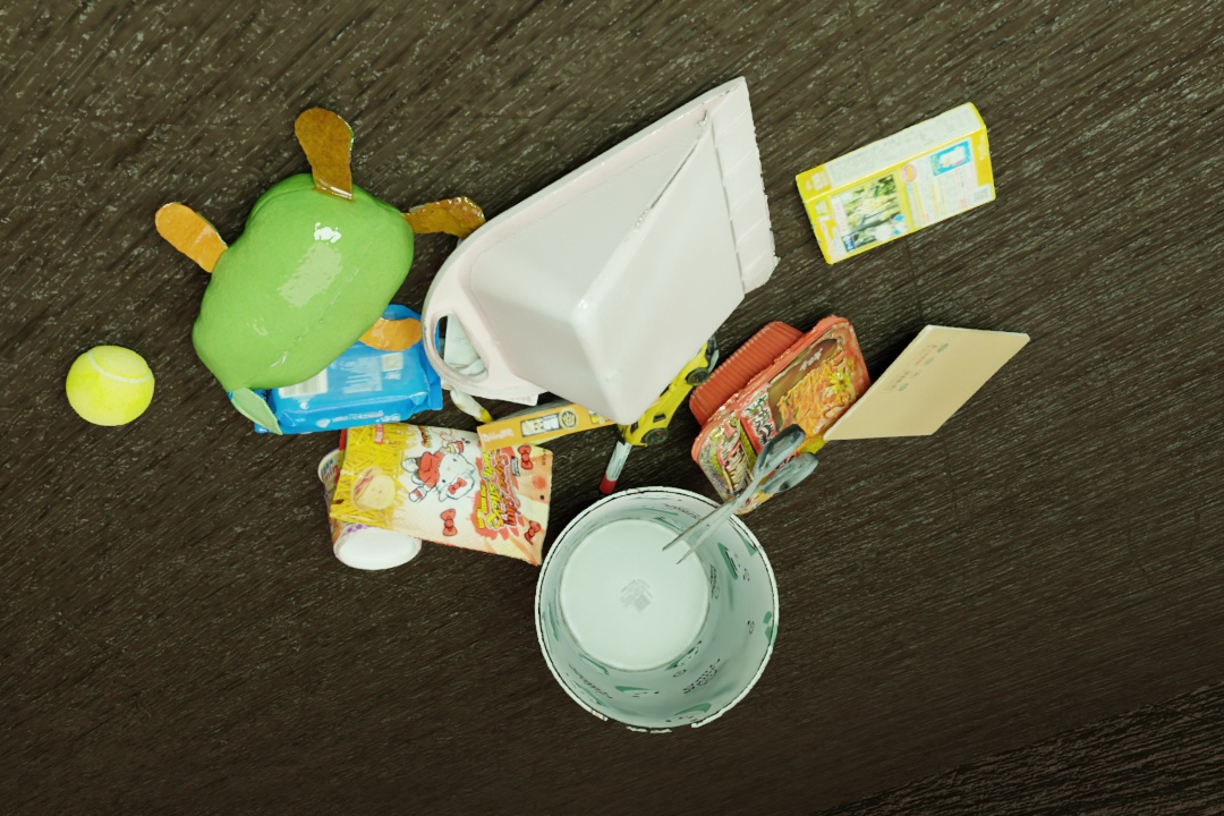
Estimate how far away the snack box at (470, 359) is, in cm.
85.5
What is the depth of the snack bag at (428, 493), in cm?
98.2
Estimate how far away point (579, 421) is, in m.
0.91
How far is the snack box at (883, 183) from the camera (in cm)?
81.6
